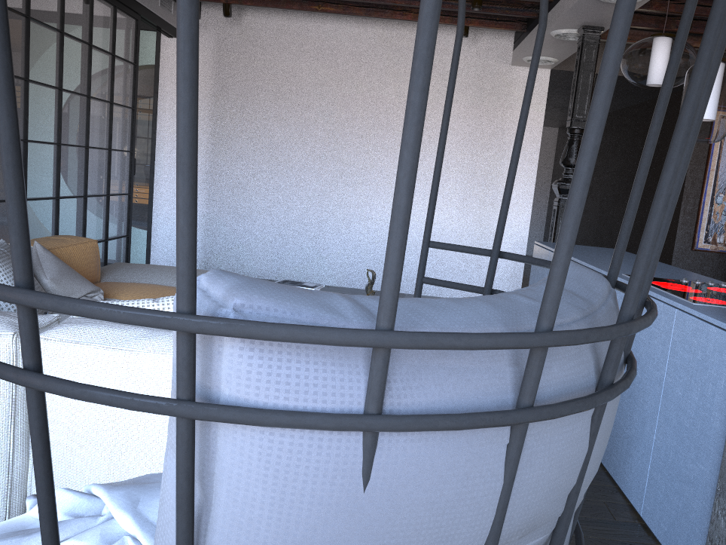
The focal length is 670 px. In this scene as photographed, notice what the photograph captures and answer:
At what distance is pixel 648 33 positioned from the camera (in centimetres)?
599

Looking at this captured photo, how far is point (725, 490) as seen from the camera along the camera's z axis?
1918mm

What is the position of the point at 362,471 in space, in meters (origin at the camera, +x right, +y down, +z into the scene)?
(0.00, 0.13, 0.44)

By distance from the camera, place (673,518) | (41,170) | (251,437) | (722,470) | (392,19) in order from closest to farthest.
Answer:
(251,437) → (722,470) → (673,518) → (41,170) → (392,19)

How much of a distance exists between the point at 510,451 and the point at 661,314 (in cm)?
228

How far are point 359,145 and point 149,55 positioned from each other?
2.33 m

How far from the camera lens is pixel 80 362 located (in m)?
1.89

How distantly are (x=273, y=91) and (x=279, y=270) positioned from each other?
72.4 inches

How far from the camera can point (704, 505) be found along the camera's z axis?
2.05 metres

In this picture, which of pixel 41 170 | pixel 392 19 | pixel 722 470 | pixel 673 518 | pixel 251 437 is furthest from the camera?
pixel 392 19

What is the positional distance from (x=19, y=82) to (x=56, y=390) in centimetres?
436

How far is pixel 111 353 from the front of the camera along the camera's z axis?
1.89 metres

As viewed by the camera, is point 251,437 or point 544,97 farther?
point 544,97

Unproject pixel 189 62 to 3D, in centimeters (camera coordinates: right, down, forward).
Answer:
(-9, -11, 36)

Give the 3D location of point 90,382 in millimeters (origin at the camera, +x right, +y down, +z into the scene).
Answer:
(-766, 310, 1884)

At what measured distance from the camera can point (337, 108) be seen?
22.5ft

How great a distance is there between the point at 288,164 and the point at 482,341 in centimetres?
668

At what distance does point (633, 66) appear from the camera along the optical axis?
327cm

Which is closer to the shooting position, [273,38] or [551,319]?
[551,319]

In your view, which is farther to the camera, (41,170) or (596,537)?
(41,170)

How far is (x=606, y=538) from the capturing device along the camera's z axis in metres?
2.35

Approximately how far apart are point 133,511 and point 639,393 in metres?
2.34

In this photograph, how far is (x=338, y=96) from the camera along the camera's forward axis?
6830mm
